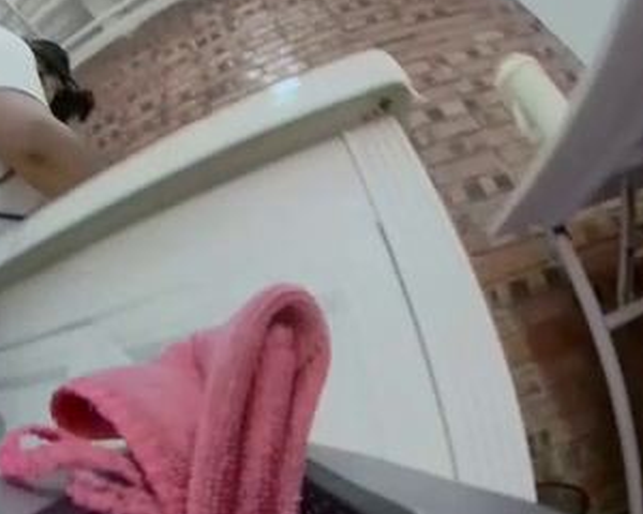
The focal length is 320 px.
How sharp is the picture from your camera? The picture is rather soft and blurry, with little fine detail.
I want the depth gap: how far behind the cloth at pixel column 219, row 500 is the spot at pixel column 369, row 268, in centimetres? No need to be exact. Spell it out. eighteen centimetres
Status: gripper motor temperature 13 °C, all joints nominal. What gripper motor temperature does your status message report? My status message reports a gripper motor temperature of 13 °C.
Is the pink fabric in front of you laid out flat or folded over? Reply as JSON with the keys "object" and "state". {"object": "pink fabric", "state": "folded over"}
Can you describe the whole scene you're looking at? A bunched pink cloth is close to me at the bottom of the view, in front of a white panelled surface with a rounded ledge. Behind it is a brownish, brick-patterned surface, with part of a person at the upper left and a pale piece of furniture with thin legs on the right. The whole view is tilted.
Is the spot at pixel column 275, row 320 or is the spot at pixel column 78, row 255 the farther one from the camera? the spot at pixel column 78, row 255
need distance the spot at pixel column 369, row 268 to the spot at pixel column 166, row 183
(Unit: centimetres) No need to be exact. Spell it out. twenty centimetres
